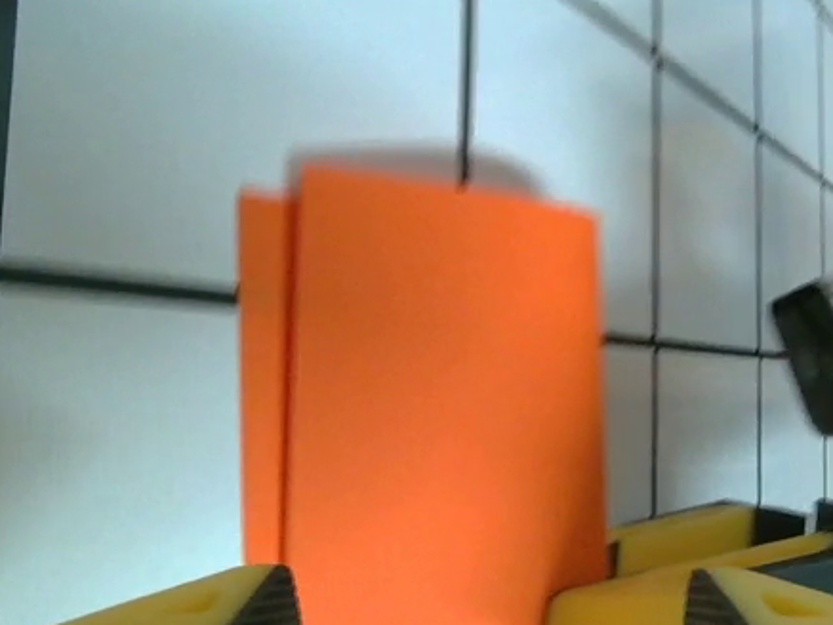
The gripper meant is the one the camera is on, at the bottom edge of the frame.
Prompt: Which side of the fingers is the paper at [427, 437] on, and how far over? Report lengths in cm.
Response: left by 1.2 cm

Prompt: How far should I advance the hand so its fingertips are level with the paper at [427, 437]? Report lengths in cm.
Response: ~5.8 cm

